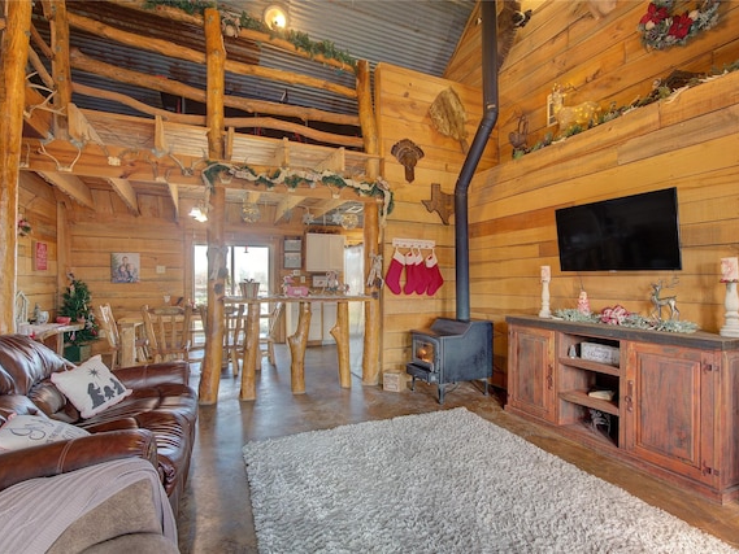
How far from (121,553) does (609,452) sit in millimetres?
3020

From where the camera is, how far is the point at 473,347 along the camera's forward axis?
4096 mm

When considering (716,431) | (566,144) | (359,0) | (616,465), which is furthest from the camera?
(359,0)

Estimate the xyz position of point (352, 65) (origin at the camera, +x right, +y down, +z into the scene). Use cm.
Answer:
(-21, -266, 471)

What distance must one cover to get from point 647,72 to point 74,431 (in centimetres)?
492

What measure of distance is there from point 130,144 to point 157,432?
3295 millimetres

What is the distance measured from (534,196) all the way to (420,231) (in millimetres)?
1399

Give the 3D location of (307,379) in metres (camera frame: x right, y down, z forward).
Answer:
(-0.80, 1.32, 4.82)

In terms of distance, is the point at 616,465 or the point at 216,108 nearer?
the point at 616,465

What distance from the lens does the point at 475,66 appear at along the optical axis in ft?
16.9

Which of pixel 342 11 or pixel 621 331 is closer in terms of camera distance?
pixel 621 331

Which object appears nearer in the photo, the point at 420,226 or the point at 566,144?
the point at 566,144

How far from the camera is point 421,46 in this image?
5362mm

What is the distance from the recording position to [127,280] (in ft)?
20.1

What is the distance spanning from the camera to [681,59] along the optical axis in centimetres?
318

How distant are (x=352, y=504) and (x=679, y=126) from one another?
3.50 m

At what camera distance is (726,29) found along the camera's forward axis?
2.91 meters

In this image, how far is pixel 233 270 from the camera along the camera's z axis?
7088 millimetres

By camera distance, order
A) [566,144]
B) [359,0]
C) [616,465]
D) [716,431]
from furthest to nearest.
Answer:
[359,0] > [566,144] > [616,465] > [716,431]

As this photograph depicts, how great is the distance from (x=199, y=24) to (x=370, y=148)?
7.40ft

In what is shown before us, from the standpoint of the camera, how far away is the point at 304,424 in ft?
10.9

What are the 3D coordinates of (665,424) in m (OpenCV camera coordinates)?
(1.90, 0.95, 2.42)

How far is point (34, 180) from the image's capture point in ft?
15.4
